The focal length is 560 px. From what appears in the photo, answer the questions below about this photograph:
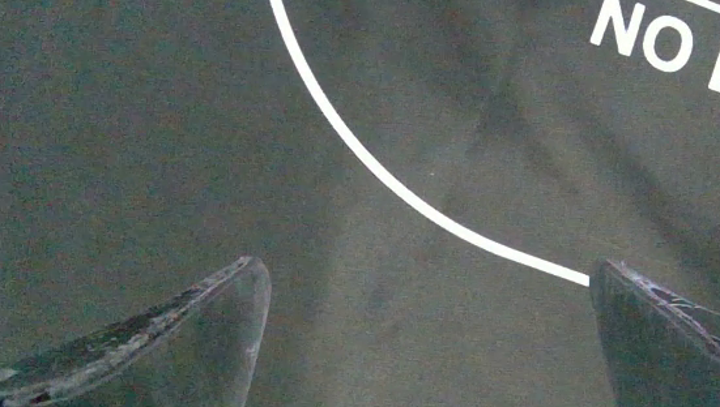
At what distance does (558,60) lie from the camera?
0.22 meters

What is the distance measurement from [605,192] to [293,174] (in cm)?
12.5

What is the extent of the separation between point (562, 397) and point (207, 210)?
0.16 meters

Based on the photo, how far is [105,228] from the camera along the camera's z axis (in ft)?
0.74

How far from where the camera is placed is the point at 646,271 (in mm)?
219

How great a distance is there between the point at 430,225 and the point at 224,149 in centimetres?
8.4

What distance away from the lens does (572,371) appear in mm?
221

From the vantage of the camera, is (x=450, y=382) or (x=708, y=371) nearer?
(x=708, y=371)

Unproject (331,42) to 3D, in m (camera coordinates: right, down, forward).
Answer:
(-0.010, -0.062, 0.220)

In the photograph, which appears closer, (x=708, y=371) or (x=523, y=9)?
(x=708, y=371)

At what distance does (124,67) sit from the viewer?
22.3 cm

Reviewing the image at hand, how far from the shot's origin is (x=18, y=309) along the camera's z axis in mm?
228

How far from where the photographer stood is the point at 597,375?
0.724 ft

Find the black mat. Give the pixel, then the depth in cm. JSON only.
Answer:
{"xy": [136, 89], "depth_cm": 22.3}

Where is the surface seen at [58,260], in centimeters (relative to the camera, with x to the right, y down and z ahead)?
(-11.2, 2.1, 22.7)

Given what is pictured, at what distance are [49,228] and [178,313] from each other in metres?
0.14

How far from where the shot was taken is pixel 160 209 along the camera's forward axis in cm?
22.4
